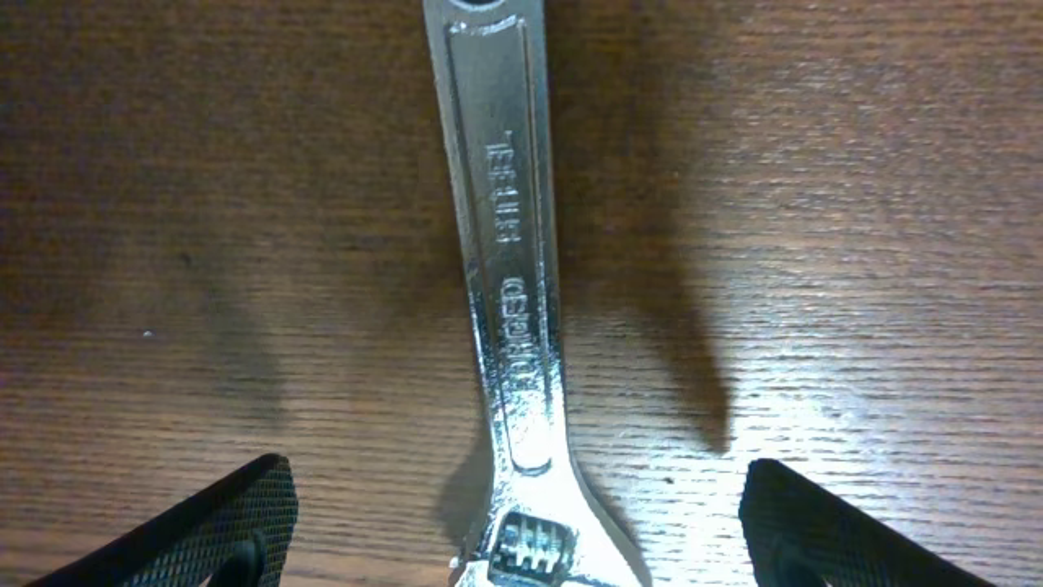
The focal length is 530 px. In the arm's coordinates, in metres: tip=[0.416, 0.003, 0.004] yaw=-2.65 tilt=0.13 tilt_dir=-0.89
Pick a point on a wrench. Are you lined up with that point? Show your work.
Wrench: at (545, 540)
Spot straight below the gripper: (516, 464)
Gap right in the image ≈ 0.006 m
Gap up in the image ≈ -0.016 m
Image right, in the arm's axes = (cos(yaw), sin(yaw)) = (cos(-2.65), sin(-2.65)) = (-0.882, -0.472)
Image up, in the arm's axes = (-sin(yaw), cos(yaw)) = (0.472, -0.882)
Move = gap right × image right + gap up × image up = 0.006 × (-0.882, -0.472) + (-0.016) × (0.472, -0.882) = (-0.013, 0.011) m
New position = tip + move = (0.416, 0.003) + (-0.013, 0.011) = (0.403, 0.014) m
Length of the move = √((-0.013)² + 0.011²) = 0.017 m
Lined up (within 0.02 m)? 0.017 < 0.02, so yes
